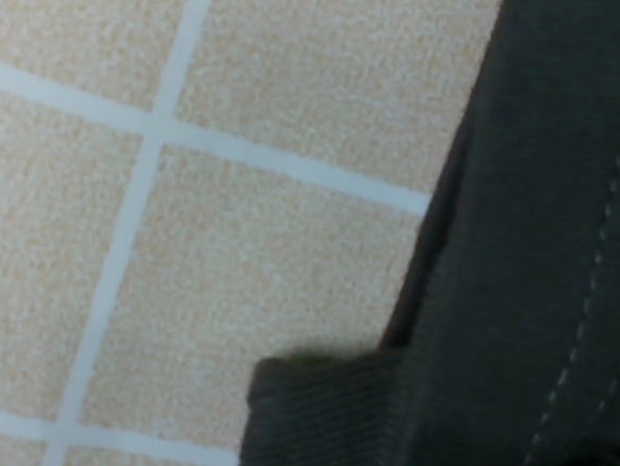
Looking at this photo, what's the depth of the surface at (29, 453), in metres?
Relative to the camera, the surface at (29, 453) sits at a depth of 0.119 metres.
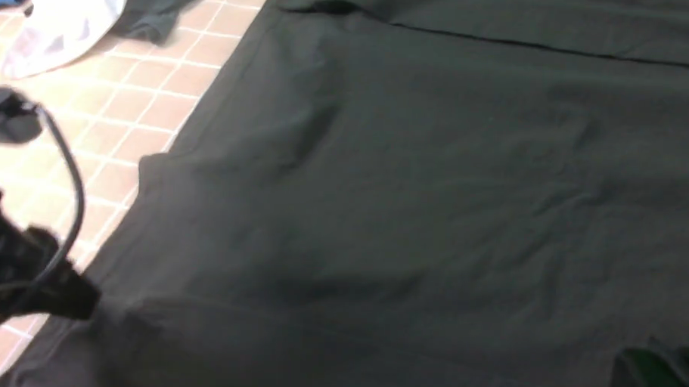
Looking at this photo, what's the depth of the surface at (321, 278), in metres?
Relative to the camera, the surface at (321, 278) sits at a depth of 0.452 metres.
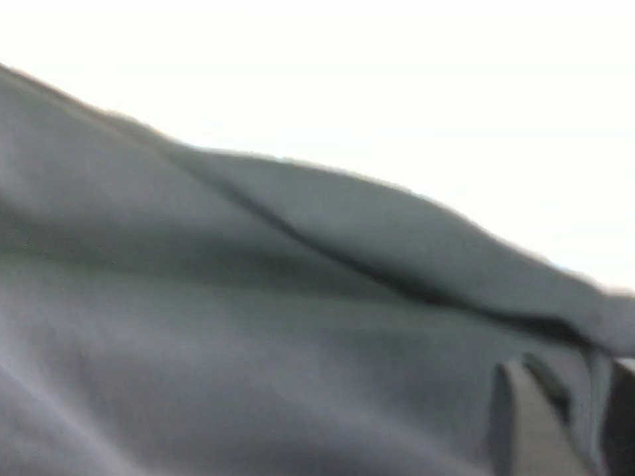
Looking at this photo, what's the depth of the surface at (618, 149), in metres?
Relative to the camera, the surface at (618, 149) sits at a depth of 0.190 metres.
